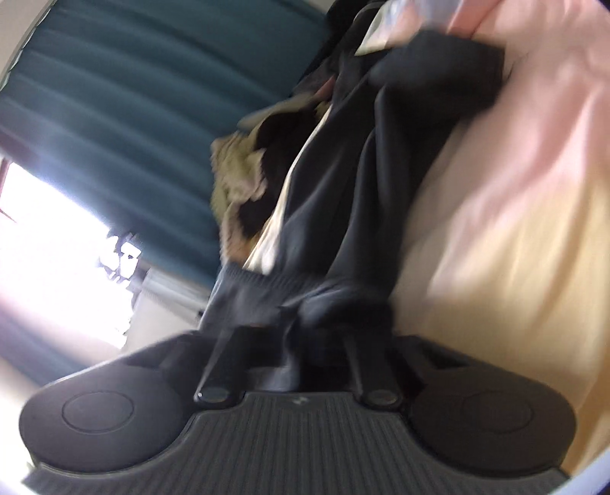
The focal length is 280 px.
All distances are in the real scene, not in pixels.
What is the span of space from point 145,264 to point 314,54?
4.493 ft

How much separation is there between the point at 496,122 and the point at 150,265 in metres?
1.184

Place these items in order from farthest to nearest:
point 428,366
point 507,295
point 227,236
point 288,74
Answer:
point 288,74 → point 227,236 → point 507,295 → point 428,366

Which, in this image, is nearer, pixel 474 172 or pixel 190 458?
pixel 190 458

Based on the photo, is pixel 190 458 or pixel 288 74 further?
pixel 288 74

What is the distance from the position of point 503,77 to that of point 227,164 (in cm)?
103.4

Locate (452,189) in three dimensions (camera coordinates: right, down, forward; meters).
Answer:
(0.097, -0.036, 0.159)

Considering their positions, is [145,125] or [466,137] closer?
[466,137]

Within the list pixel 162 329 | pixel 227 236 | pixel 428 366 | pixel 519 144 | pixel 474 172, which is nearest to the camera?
pixel 428 366

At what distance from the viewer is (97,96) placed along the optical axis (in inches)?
40.68

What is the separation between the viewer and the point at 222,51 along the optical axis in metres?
1.177

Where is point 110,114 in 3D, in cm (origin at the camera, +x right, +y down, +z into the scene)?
(-94.6, -66.2, 108.9)

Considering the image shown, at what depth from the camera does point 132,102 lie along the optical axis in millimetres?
1111

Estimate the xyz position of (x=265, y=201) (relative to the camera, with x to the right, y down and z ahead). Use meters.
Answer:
(-0.121, -0.161, 1.021)

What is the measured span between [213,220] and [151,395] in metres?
1.404

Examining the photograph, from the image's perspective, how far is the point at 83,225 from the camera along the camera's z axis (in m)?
1.304

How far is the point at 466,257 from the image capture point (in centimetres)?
13.2

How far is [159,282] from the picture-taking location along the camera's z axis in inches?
47.63

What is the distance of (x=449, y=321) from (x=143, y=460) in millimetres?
139

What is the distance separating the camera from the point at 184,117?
1222 millimetres

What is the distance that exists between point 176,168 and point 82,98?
700mm

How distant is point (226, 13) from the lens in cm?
111.3

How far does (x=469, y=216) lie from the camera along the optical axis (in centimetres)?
14.0
